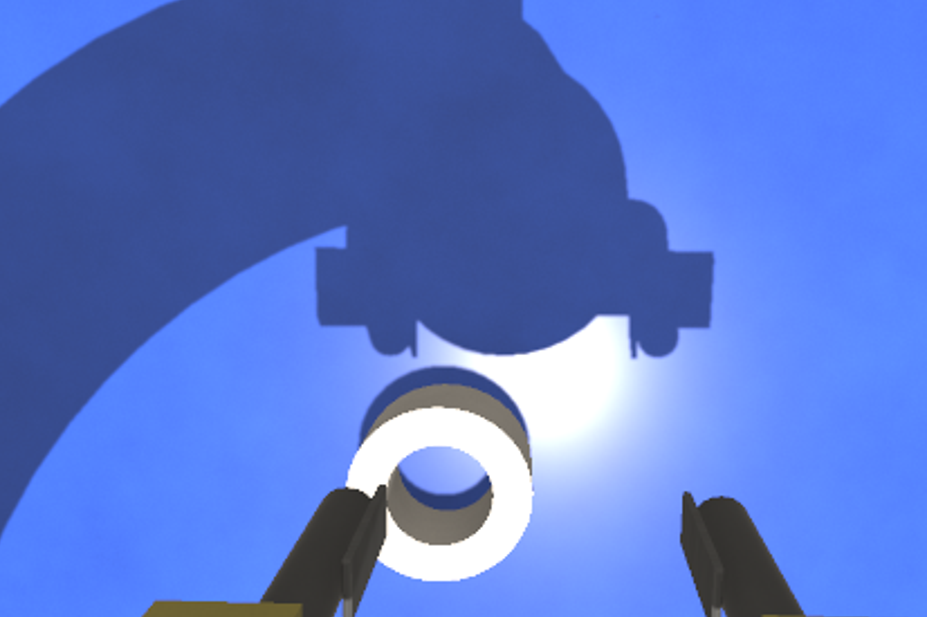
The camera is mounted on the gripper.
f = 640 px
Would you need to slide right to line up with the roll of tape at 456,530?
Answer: no
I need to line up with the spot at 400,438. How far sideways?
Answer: left 4.0 centimetres
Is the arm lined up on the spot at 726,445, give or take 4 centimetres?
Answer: no
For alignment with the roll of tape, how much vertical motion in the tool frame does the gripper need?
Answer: down 3.7 centimetres
